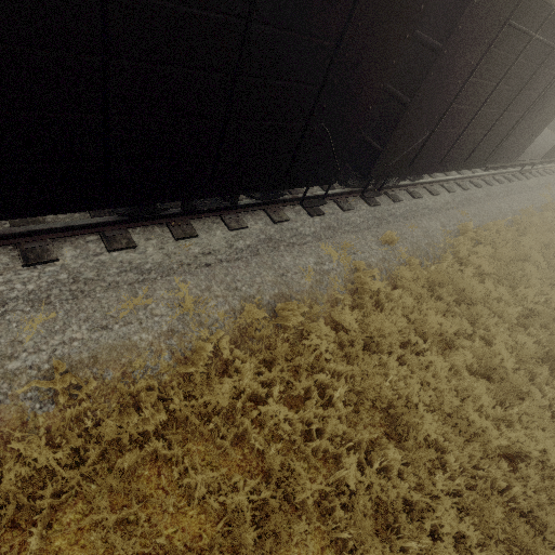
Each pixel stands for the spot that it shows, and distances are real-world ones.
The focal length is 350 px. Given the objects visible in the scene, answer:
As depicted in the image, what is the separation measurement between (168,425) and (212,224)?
3417 mm

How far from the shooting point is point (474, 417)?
5.42 metres

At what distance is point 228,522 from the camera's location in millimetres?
4043

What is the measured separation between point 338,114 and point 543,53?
562cm

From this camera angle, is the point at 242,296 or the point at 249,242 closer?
the point at 242,296

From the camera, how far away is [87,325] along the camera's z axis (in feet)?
14.7

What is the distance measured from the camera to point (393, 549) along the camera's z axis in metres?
4.21

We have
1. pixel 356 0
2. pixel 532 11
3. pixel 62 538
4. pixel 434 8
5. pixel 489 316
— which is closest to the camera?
pixel 62 538

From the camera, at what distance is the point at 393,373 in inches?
232

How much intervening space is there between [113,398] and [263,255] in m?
3.35

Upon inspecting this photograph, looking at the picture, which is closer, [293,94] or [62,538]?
[62,538]

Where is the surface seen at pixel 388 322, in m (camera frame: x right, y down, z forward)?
(2.03, 0.83, 6.30)

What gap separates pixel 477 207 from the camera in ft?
38.0

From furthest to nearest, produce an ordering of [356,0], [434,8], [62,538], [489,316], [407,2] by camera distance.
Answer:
[489,316], [434,8], [407,2], [356,0], [62,538]

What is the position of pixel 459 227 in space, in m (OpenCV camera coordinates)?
(5.30, -1.45, 10.00)

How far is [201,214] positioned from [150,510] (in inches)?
174

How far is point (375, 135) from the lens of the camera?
6.62 meters

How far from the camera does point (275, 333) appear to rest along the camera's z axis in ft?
19.1

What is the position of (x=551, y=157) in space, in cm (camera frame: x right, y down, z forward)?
(1099, -482, 1369)

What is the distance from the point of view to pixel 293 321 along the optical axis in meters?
5.61

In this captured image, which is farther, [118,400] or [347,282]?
[347,282]

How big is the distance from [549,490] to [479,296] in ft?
13.3

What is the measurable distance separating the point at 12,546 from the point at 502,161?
13634 mm
